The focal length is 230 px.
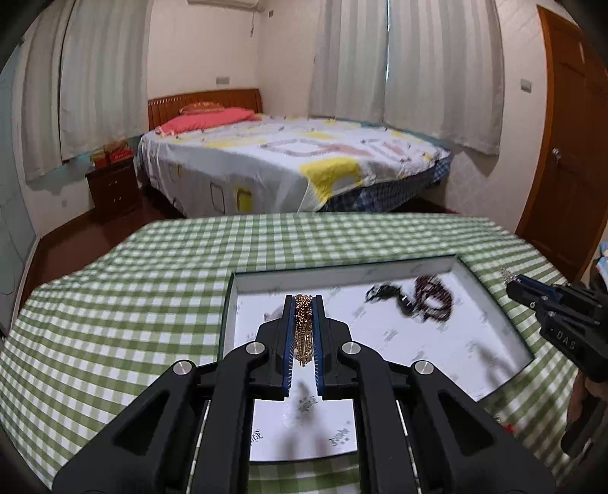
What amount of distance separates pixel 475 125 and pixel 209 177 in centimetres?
164.8

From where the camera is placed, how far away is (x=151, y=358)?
197 millimetres

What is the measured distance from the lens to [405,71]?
126.7cm

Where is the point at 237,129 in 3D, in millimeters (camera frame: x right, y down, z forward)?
(-430, -750, 1352)

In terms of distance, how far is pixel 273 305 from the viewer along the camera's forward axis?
277 mm

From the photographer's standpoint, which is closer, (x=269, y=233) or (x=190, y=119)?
(x=269, y=233)

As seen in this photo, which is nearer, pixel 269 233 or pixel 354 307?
pixel 354 307

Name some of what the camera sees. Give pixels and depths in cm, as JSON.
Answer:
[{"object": "open white tray", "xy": [465, 317], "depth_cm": 24.9}]

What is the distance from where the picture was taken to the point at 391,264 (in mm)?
301

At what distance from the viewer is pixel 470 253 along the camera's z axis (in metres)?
0.379

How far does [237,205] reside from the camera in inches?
28.51

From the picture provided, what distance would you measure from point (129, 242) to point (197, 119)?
1.717m

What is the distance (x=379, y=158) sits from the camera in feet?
2.647

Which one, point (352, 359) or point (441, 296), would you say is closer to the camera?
point (352, 359)

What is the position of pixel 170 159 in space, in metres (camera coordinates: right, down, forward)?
(-0.743, -0.475, 1.091)

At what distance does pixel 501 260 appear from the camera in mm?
357

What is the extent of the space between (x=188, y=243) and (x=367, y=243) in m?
0.341

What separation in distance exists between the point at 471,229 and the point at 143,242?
76.9cm
